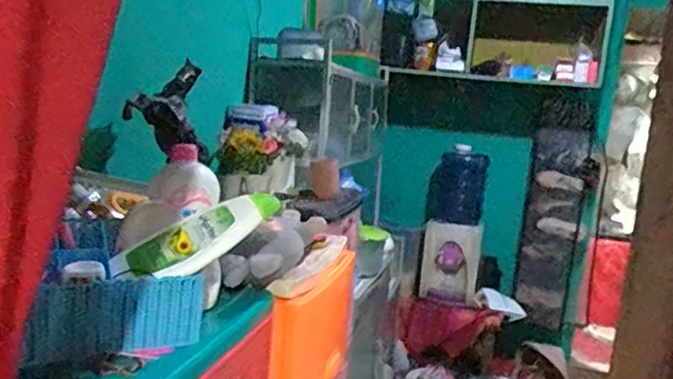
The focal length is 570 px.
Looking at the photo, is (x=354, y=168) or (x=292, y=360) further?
(x=354, y=168)

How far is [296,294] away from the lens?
3.620 feet

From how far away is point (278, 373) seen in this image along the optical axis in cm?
108.7

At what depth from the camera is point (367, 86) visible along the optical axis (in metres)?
2.375

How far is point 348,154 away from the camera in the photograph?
7.650 feet

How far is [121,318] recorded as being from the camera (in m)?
0.719

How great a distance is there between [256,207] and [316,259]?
489 mm

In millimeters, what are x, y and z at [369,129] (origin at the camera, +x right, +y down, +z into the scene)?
(142, -254, 2441)

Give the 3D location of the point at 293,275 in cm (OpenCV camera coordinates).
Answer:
(-8.4, 16.8, 112.7)

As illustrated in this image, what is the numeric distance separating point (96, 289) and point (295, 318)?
0.465 m

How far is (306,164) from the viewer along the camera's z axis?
1890 mm

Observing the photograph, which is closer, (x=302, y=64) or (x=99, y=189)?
(x=99, y=189)

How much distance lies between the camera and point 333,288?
4.137 feet

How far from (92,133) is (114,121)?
0.060 meters

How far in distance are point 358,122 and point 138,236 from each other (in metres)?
1.617

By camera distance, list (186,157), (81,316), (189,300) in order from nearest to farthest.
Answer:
(81,316), (189,300), (186,157)

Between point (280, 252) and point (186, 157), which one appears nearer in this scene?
point (186, 157)

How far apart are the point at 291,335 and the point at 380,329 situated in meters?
1.647

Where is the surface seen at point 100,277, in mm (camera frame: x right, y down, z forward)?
(-290, 108, 710)

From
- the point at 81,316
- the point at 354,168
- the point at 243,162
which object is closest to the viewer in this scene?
the point at 81,316

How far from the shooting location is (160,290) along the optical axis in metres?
0.750

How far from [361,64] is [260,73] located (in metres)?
0.535

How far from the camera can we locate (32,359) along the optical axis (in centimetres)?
65.6
